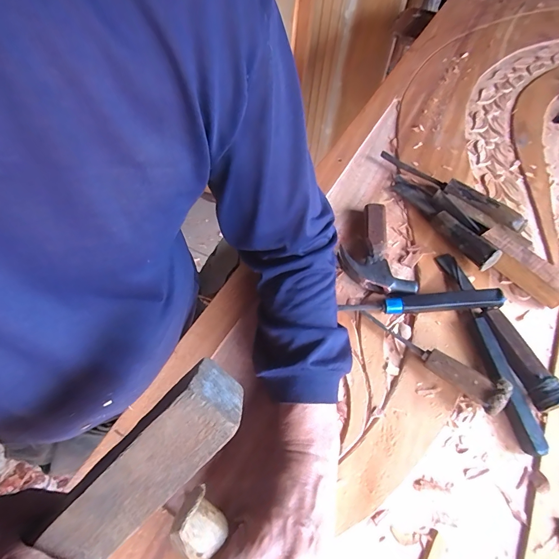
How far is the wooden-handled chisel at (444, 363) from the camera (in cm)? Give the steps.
Opposite edges: (366, 313), (500, 411)
True span ≈ 19.5 cm
Span in the image = sqrt((500 - 366)^2 + (411 - 313)^2) = 166 px
Focal length ≈ 350 px
Depth = focal length * true span / span in the image = 350 * 19.5 / 166 = 41.1 cm
